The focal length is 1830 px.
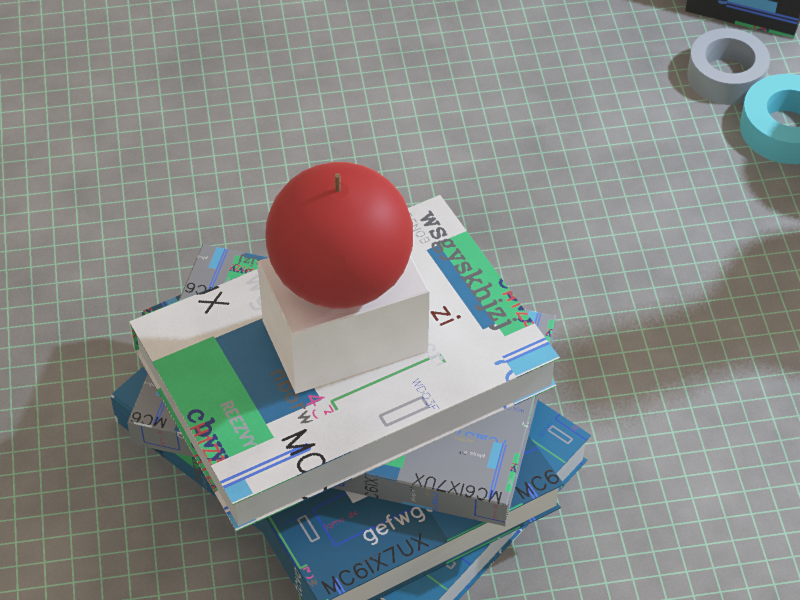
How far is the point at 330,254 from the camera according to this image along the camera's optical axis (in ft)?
2.73

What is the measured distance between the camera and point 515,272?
1.08 m

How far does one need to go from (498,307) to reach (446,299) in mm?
27

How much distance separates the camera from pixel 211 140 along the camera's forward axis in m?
1.14

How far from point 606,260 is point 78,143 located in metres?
0.34

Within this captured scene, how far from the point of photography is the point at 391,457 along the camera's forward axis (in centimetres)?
91.6

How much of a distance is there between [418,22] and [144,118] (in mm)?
194

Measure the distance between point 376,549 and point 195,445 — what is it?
0.10m

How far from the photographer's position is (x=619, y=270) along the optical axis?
108.1cm

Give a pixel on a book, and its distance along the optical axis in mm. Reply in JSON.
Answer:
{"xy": [350, 416], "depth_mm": 902}

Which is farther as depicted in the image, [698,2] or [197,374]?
[698,2]

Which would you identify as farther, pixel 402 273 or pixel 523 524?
pixel 523 524

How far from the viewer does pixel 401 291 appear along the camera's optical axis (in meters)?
0.89

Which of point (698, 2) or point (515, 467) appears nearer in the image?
point (515, 467)

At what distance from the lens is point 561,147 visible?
1.14 meters

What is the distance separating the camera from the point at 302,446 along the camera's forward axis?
35.07 inches

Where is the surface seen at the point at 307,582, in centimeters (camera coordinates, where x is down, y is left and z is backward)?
(13.8, 4.5, -89.7)

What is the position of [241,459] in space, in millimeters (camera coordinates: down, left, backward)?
(77, 77, -886)
